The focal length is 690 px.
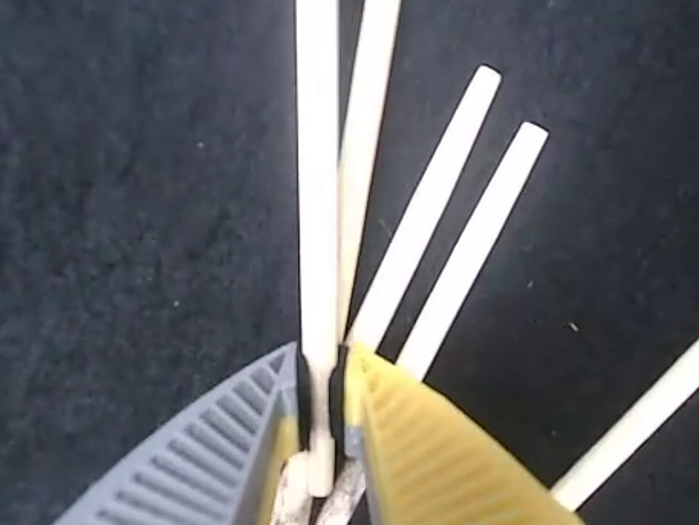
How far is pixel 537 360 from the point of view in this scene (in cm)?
12.7

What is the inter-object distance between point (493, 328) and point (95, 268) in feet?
0.231

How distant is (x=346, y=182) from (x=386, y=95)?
16mm

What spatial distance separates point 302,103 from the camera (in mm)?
115

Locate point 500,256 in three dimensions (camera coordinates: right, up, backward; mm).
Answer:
(26, 1, -121)

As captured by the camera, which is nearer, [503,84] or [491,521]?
[491,521]

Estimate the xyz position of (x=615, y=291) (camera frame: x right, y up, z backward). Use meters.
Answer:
(0.047, -0.005, -0.124)

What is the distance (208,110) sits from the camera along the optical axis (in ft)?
0.370

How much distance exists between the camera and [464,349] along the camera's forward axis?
126mm

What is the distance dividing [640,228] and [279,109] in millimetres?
65

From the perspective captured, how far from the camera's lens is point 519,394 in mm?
129

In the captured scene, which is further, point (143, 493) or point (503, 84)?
point (503, 84)

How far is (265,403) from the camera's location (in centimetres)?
11.0

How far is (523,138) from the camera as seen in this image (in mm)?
116

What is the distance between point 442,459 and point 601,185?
0.177ft

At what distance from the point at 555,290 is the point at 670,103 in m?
0.036

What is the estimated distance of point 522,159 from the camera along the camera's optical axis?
0.117 metres

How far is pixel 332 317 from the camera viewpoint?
12.4 cm

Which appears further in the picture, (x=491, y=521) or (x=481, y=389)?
(x=481, y=389)

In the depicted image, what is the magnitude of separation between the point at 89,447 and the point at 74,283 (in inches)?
1.23

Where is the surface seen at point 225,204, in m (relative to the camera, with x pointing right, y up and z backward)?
(-0.021, 0.010, -0.117)
